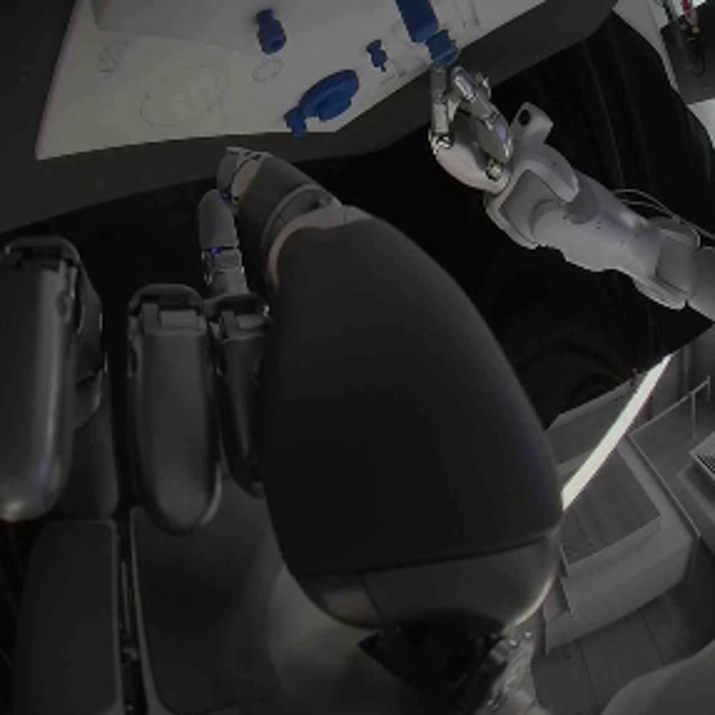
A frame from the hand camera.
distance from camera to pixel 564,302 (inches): 43.6
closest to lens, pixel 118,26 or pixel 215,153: pixel 118,26
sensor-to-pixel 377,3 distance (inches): 5.8
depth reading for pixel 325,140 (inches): 18.7
